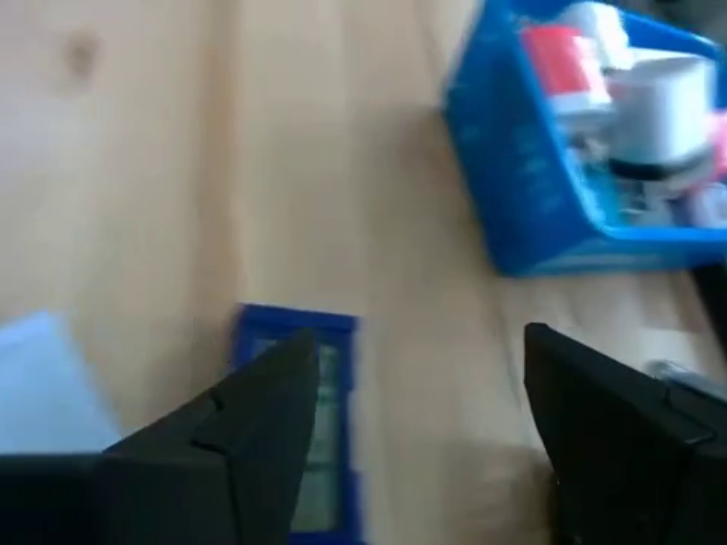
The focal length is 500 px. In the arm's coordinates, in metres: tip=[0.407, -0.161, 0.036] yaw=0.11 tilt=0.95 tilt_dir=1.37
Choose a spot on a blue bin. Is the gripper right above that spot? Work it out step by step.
Blue bin: pixel (550, 235)
Spot straight below the gripper: (359, 406)
Gap right in the picture ≈ 0.052 m
Gap up in the picture ≈ 0.052 m
Picture right, in the arm's axes = (cos(yaw), sin(yaw)) = (cos(0.11), sin(0.11)) = (0.994, 0.110)
Picture up, in the arm's axes = (-sin(yaw), cos(yaw)) = (-0.110, 0.994)
Move = gap right * picture right + gap up * picture up = 0.052 * (0.994, 0.110) + 0.052 * (-0.110, 0.994) = (0.046, 0.057) m
New position = tip + move = (0.407, -0.161) + (0.046, 0.057) = (0.453, -0.104) m
Length of the move = sqrt(0.046^2 + 0.057^2) = 0.073 m
Lined up (within 0.02 m)? 0.073 >= 0.02, so no
